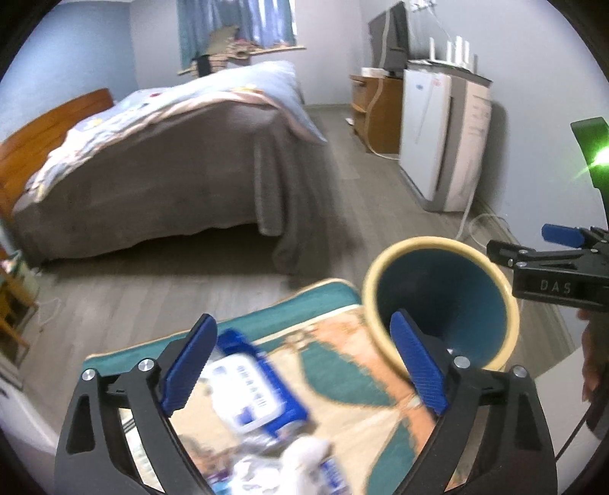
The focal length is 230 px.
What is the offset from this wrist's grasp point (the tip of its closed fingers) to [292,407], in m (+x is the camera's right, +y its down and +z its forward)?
(-0.013, 0.128, 0.075)

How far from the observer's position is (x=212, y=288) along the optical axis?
2.194 ft

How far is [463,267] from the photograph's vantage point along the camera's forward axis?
355 mm

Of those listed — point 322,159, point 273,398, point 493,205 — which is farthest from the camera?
point 322,159

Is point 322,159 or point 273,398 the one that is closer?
point 273,398

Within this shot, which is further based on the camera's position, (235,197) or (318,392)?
(235,197)

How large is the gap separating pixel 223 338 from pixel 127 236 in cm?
70.2

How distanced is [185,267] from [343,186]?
75.9 cm

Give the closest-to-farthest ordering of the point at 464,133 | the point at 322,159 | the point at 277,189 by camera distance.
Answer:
the point at 277,189 < the point at 464,133 < the point at 322,159

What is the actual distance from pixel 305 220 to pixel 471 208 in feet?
2.543

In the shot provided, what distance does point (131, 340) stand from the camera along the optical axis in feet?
1.747

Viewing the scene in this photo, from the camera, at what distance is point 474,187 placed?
72.4 centimetres

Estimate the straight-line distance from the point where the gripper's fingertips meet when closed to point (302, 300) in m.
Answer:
0.204

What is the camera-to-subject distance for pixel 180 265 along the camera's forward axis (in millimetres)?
747

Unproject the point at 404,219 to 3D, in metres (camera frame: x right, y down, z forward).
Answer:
(0.383, -0.125, 0.841)

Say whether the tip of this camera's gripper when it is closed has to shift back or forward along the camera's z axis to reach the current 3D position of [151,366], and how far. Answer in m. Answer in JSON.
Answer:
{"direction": "back", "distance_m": 0.066}

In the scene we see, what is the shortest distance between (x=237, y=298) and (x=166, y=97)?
0.652 meters

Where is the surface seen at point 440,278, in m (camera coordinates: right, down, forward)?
(0.260, 0.052, 0.395)

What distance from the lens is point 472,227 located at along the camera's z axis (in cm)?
77.6

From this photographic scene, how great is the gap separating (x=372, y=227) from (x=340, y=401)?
0.677 meters

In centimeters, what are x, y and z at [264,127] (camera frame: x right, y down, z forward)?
(-8.9, -27.3, 46.0)

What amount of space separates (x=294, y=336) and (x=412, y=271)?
240 mm

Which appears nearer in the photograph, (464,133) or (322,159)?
(464,133)

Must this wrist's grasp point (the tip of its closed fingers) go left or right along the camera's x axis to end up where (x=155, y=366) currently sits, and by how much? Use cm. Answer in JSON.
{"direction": "left", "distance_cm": 5.4}

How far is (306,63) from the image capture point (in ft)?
7.059

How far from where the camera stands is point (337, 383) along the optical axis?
247 mm

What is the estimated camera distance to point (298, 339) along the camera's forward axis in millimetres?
291
